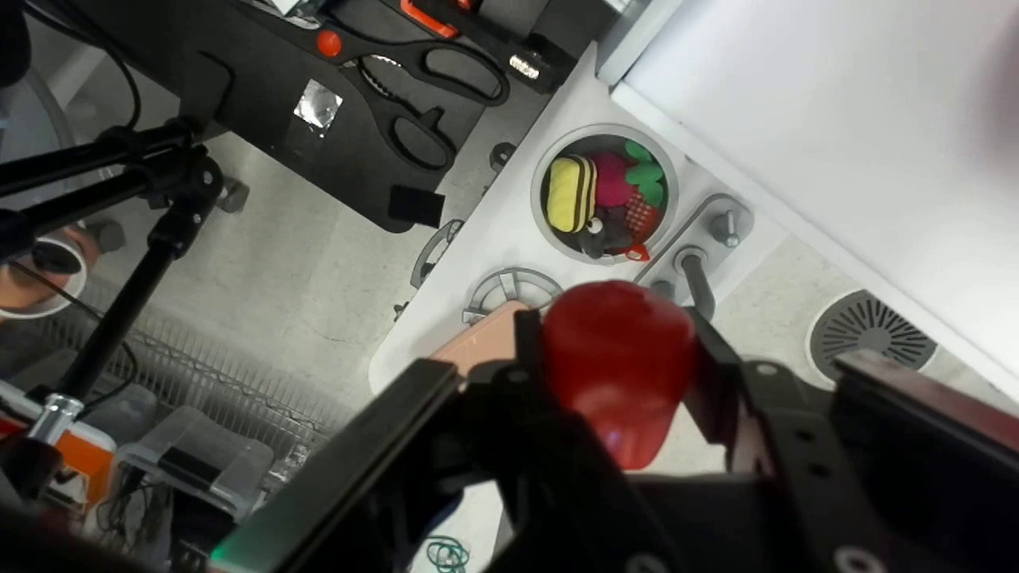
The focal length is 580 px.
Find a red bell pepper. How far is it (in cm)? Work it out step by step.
Location: (620, 390)
Edge pixels: (540, 335), (680, 401)
Size in pixels = √((680 − 540)² + (401 − 335)²) = 155 px
Physical size ≈ 3.8 cm
Distance = focal length × physical size / size in pixels = 580 × 3.8 / 155 = 14.2 cm
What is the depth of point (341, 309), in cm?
132.7
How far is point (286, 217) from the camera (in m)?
1.248
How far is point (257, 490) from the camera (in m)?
1.263
